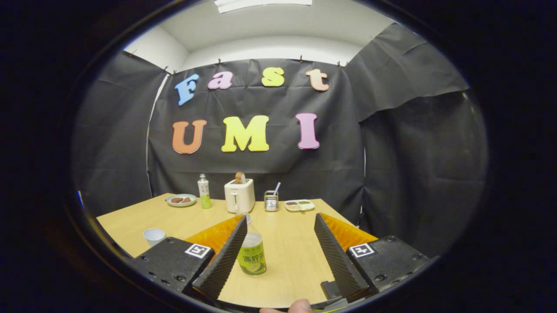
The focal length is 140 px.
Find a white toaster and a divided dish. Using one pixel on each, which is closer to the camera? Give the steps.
White toaster: at (239, 194), depth ≈ 62.4 cm
Divided dish: at (299, 205), depth ≈ 71.9 cm
Comparison: 62.4 < 71.9
Closer: white toaster
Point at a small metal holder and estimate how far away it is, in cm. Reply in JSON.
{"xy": [271, 201], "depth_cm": 71.6}
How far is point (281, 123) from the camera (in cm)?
96.6
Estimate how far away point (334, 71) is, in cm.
97.1
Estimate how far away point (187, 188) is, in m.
0.89
